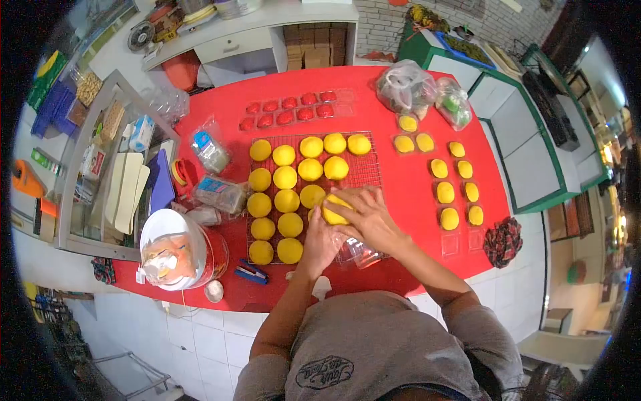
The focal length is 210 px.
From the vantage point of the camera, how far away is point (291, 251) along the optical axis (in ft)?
1.710

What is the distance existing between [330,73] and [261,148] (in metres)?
0.503

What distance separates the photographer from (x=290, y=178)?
0.581 metres

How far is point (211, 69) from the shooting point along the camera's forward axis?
1191 millimetres

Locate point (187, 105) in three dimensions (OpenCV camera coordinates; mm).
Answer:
(-647, -421, 730)

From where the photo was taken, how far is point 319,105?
0.687m

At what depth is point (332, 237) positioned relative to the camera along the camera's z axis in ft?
1.374

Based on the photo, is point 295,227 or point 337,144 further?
point 337,144

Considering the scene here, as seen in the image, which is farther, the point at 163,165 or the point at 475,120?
the point at 475,120

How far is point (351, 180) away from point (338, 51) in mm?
1426

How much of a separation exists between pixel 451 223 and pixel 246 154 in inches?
26.99

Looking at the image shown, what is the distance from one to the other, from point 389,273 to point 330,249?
224 millimetres

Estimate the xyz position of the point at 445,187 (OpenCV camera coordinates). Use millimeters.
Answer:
(365, -29, 557)

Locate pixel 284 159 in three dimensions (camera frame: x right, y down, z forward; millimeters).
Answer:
(-125, -110, 600)

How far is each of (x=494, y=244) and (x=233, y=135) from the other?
1.000 metres

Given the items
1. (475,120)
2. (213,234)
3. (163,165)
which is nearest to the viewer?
(213,234)

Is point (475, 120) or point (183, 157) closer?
point (183, 157)

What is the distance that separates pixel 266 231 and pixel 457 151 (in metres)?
0.686

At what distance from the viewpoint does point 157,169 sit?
0.603 m

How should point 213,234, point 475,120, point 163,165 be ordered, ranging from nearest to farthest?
point 213,234 < point 163,165 < point 475,120

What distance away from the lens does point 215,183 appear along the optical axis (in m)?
0.535

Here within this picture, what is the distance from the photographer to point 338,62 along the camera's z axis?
5.050ft

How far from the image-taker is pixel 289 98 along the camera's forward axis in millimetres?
698
